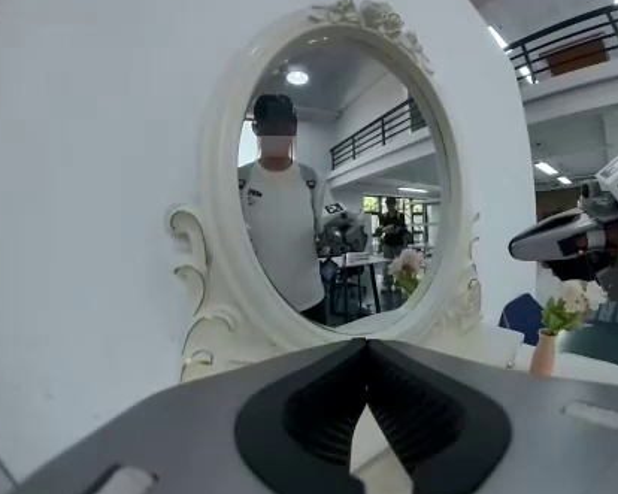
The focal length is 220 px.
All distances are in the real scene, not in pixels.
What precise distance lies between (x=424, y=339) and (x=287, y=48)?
0.582m

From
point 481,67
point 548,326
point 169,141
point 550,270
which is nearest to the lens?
point 550,270

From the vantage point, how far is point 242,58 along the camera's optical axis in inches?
10.00

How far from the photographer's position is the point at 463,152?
1.356ft

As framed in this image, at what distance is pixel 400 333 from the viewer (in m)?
0.381

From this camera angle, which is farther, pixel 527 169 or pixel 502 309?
pixel 527 169

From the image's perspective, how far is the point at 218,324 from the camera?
0.277 m

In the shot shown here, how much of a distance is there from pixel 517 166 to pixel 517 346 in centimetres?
70.6

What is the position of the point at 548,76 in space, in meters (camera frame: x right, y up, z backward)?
(2.882, 2.206, -1.370)

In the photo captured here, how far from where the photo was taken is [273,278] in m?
0.320

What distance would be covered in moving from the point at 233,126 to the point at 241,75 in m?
0.075

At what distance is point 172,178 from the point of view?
252mm

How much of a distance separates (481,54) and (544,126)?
2.832m

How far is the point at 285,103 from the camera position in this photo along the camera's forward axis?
30.9 centimetres

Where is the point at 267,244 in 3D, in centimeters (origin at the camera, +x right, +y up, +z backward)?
(-5.7, 0.4, -31.7)

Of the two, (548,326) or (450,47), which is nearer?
(548,326)

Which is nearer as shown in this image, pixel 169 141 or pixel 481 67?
pixel 169 141

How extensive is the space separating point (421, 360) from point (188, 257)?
26.3cm

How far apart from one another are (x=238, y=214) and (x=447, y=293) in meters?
0.430

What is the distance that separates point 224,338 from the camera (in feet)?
0.922

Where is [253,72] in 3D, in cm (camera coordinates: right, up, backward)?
(-8.5, 23.0, -26.0)

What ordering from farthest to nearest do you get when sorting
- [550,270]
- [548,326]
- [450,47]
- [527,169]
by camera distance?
[527,169]
[450,47]
[548,326]
[550,270]

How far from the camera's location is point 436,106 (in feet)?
1.302
